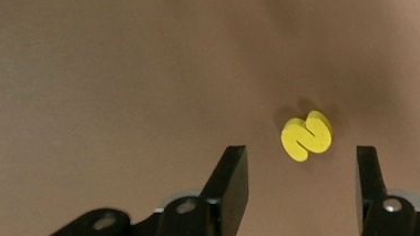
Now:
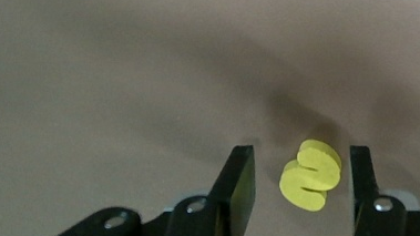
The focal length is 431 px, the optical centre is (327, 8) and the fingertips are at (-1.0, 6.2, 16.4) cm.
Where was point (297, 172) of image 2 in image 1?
[298, 131]
